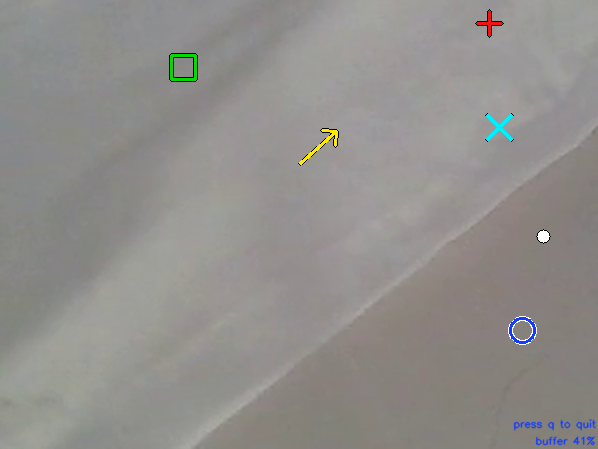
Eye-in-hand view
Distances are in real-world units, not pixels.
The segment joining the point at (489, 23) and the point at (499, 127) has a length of 4cm.
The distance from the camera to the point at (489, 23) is 29cm.
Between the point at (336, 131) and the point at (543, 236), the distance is 8cm.
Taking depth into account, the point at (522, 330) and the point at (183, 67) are 14cm apart.
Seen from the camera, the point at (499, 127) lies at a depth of 28cm.
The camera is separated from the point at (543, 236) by 28cm.
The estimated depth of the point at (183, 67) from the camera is 25cm.
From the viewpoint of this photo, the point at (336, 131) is 26cm away.
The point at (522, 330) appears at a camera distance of 26cm.
